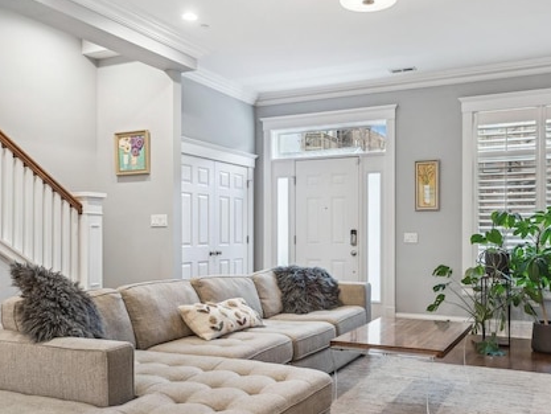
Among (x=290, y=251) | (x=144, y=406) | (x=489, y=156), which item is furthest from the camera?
(x=290, y=251)

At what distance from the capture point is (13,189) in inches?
160

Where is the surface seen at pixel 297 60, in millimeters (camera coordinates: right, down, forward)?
(238, -1504, 5618)

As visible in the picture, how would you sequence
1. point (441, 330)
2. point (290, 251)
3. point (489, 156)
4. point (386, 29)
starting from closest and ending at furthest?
1. point (441, 330)
2. point (386, 29)
3. point (489, 156)
4. point (290, 251)

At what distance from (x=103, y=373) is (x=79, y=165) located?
12.8 feet

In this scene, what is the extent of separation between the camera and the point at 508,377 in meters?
3.88

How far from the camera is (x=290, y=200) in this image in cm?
687

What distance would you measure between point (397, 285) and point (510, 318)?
1.28 metres

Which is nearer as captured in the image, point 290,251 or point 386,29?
point 386,29

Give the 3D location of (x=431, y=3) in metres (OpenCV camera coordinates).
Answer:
(1.20, -1.57, 4.15)

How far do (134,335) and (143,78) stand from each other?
307cm

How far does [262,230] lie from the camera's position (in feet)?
22.6

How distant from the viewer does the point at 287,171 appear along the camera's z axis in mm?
6871

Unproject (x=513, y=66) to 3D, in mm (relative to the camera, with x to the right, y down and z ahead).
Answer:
(2458, -1447, 5475)

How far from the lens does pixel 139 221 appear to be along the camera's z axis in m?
5.43

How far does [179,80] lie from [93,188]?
146cm

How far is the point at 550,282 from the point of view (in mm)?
4719

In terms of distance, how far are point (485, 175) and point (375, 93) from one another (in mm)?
1593

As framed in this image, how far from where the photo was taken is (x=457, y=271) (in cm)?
571

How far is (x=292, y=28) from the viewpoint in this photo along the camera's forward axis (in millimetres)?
4752

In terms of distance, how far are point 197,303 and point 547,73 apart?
4209 millimetres

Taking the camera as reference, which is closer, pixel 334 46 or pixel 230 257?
pixel 334 46
